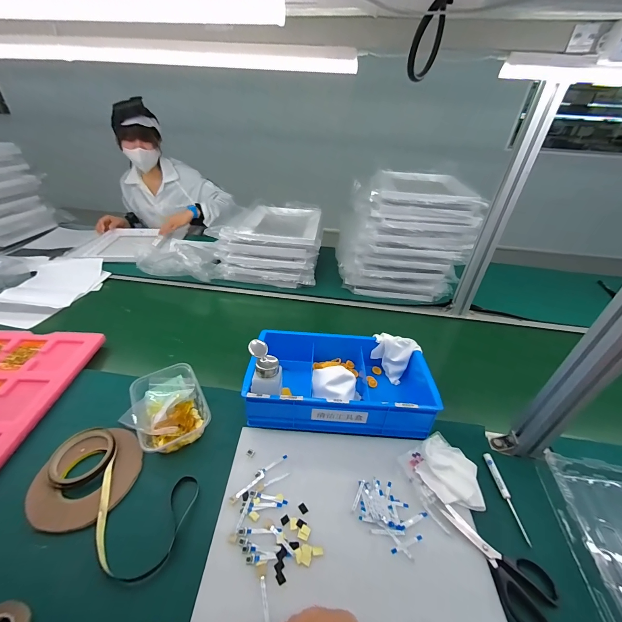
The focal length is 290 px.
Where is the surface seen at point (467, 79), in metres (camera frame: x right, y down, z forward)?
(0.568, -0.841, 1.042)

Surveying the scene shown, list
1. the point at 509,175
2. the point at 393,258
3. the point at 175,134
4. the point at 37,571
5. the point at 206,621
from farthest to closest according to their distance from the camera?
the point at 175,134
the point at 393,258
the point at 509,175
the point at 37,571
the point at 206,621

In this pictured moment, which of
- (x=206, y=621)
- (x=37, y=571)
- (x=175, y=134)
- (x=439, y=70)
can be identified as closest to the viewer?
(x=206, y=621)

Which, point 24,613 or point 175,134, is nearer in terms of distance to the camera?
point 24,613

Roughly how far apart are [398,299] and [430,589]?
721mm

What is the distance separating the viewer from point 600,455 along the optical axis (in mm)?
484

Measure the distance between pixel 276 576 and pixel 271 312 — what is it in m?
0.721

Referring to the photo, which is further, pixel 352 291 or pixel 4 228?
pixel 4 228

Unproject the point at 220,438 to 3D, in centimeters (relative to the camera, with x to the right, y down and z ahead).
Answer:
(-16.8, 23.8, 53.6)

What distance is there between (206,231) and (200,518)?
2.587ft

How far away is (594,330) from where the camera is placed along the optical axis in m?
0.394

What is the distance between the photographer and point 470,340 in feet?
3.996

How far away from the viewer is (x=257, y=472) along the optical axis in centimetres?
47.5

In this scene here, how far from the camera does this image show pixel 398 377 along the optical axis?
2.141 feet

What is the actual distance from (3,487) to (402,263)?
3.238 ft

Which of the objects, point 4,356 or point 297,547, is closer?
point 297,547

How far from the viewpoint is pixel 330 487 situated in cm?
45.9

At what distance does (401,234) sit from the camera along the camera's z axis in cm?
83.4

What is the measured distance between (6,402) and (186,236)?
3.140 ft

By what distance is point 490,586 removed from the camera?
36.6 cm

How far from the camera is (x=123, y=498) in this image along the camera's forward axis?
44.9 centimetres

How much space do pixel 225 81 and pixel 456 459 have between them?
167.7 centimetres

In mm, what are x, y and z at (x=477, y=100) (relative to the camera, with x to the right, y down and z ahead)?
(621, -784, 1068)
